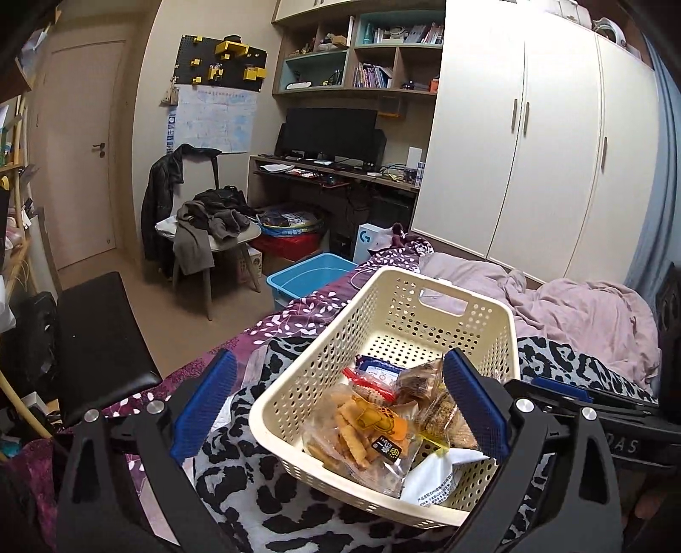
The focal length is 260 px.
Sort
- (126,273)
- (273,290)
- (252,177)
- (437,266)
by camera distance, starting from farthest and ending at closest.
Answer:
(252,177) > (126,273) > (273,290) > (437,266)

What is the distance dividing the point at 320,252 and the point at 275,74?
5.393 ft

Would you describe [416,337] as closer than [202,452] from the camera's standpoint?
No

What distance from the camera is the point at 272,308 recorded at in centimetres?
151.9

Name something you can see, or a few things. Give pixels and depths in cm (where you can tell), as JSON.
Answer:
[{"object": "cream perforated basket", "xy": [425, 314], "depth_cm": 35.6}, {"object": "white packet", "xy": [438, 476], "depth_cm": 14.2}, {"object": "blue packet", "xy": [378, 370]}, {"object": "leopard-print blanket", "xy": [238, 480], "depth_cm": 19.9}]

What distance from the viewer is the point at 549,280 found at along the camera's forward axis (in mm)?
1013

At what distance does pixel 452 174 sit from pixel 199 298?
1.606 metres

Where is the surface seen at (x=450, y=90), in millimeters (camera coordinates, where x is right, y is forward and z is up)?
(571, 986, 961)

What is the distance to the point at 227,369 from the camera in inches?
3.98

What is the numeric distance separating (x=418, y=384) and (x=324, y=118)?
76.31 inches

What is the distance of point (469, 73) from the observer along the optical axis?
88.9 centimetres

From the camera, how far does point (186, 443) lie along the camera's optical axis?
2.31 inches

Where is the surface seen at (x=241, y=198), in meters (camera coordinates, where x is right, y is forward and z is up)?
(-0.551, 1.369, 0.458)

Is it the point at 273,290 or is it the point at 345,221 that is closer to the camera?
the point at 273,290

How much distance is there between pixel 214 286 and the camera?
1592mm

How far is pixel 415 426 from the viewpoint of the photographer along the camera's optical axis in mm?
190

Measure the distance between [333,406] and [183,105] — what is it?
2.007 m

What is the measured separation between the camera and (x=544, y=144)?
32.35 inches
